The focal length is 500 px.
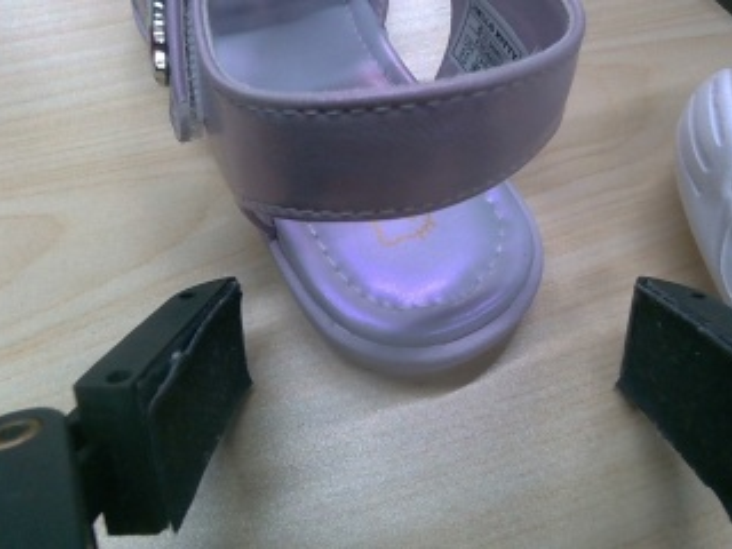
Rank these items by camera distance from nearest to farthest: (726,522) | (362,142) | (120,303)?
(362,142) → (726,522) → (120,303)

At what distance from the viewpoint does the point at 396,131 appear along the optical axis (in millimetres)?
61

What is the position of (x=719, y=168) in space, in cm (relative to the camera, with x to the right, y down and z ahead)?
(6.9, -2.1, 9.3)

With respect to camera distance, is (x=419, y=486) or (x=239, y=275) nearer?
(x=419, y=486)

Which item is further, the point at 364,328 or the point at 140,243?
the point at 140,243

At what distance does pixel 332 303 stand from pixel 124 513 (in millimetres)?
50

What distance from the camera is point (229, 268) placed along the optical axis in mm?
119

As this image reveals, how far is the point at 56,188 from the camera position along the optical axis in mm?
131

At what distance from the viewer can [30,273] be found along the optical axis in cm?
11.9

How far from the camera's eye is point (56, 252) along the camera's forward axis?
12.2 centimetres

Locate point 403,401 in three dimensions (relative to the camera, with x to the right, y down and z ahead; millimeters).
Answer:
(8, 26, 103)

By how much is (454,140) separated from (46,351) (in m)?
0.099

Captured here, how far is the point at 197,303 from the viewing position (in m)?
0.081

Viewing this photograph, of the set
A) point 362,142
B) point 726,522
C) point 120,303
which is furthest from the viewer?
point 120,303

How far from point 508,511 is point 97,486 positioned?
7.0 centimetres

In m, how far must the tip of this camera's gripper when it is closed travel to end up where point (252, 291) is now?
0.041

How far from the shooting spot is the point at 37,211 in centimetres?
12.8

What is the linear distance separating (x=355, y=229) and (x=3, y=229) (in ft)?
0.291

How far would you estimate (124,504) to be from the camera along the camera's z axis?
6.3cm

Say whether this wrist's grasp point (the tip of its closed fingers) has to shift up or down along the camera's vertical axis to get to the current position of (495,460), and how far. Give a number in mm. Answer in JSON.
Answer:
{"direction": "down", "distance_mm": 29}

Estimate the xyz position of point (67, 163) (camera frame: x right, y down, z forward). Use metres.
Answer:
(-0.080, -0.030, 0.135)

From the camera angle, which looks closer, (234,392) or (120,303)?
(234,392)

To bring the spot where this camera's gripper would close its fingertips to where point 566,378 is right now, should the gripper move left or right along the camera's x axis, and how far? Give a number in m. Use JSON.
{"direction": "right", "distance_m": 0.028}

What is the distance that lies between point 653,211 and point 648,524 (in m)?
0.073

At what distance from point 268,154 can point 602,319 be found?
82 mm

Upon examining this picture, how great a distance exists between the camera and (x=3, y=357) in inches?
4.30

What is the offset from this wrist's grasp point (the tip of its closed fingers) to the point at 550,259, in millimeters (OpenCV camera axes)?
(29, -11, 4)
